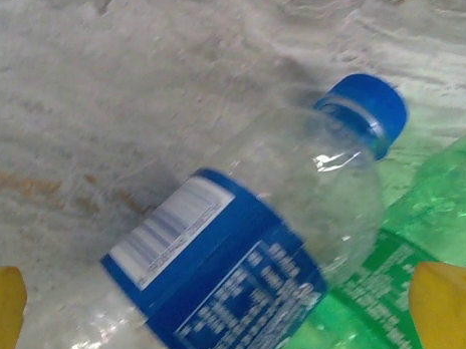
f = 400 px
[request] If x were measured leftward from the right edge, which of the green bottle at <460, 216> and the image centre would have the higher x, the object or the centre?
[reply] the centre
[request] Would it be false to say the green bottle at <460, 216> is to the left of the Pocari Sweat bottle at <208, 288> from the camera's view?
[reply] yes
